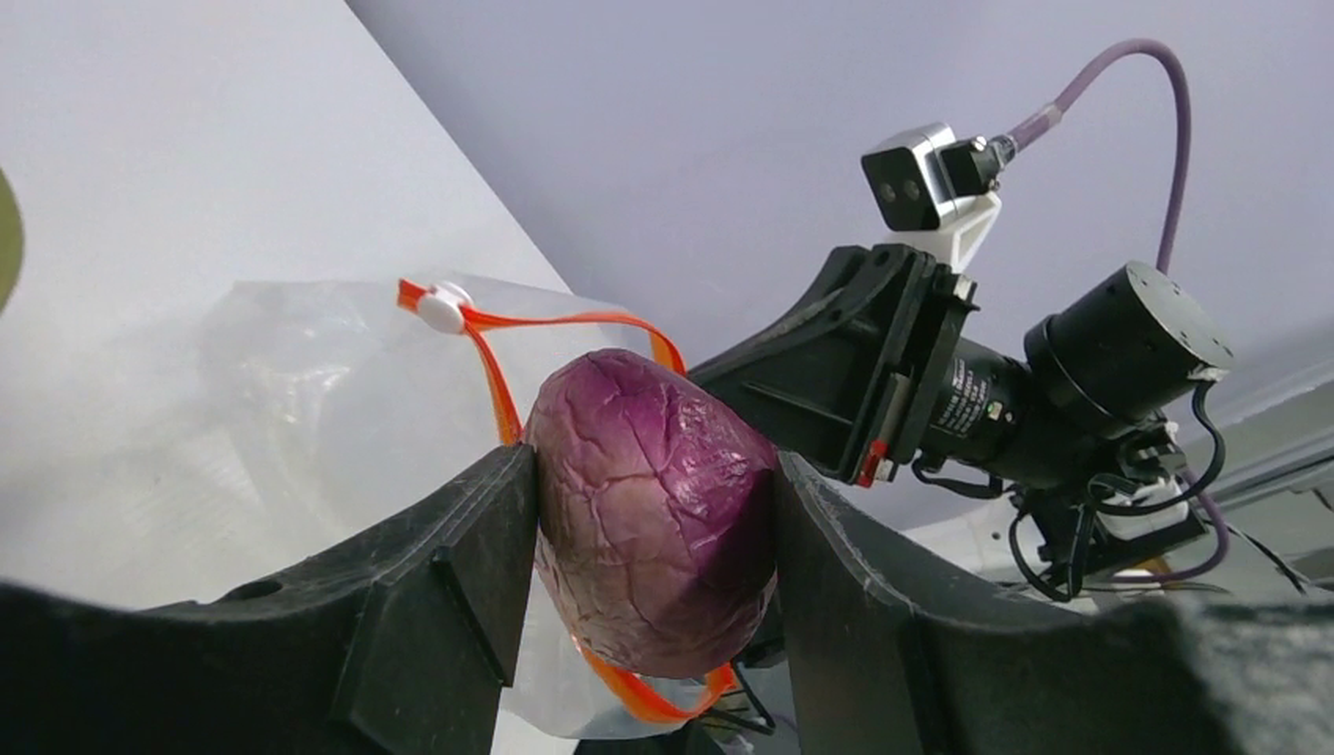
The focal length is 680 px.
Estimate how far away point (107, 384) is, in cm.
36.5
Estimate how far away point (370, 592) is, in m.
0.072
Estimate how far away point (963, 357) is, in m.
0.294
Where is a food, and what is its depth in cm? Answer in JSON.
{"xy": [655, 464], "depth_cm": 13.0}
